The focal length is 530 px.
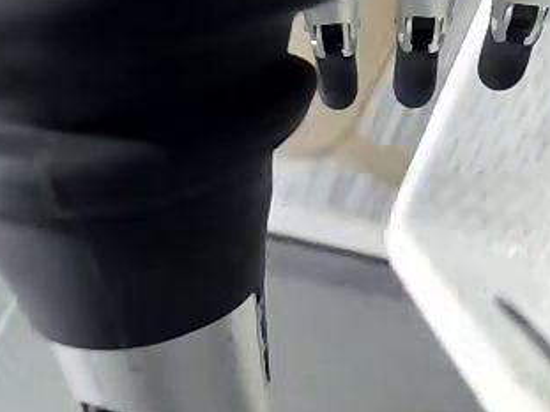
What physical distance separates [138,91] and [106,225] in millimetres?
14

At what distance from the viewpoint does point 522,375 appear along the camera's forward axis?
24.5 centimetres

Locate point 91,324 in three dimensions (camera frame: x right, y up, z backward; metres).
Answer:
(-0.020, -0.013, -0.064)

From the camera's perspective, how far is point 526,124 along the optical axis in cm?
29.9

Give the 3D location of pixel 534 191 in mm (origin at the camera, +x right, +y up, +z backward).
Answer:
(165, 9, -317)

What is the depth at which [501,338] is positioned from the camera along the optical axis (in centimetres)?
27.1

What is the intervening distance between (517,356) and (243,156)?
25.1 cm

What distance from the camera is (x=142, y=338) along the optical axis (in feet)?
0.21

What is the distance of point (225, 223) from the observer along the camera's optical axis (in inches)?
2.47

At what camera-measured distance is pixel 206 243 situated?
6.2 cm

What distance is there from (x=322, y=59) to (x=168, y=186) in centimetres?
11.0

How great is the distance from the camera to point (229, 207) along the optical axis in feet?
0.20

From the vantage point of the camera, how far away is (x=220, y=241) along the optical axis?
0.207 feet

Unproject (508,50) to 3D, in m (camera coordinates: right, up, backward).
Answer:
(0.068, 0.046, -0.147)

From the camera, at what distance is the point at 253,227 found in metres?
0.07

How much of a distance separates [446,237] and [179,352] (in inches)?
11.01

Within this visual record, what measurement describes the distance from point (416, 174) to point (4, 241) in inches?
10.77
